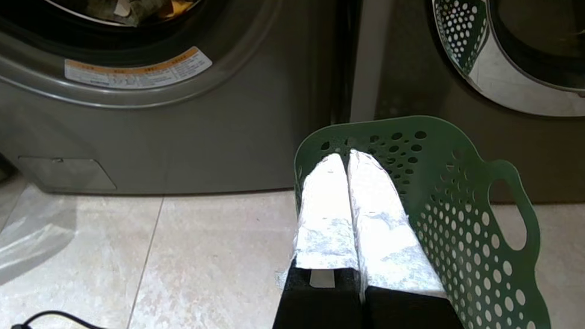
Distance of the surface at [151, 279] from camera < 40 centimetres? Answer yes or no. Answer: no
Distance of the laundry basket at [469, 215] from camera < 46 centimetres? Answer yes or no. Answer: no
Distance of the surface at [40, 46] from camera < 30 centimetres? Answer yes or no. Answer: no
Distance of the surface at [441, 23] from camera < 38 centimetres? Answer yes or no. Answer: no
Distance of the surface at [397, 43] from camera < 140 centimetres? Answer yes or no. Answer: yes
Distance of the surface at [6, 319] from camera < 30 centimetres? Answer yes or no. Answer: no
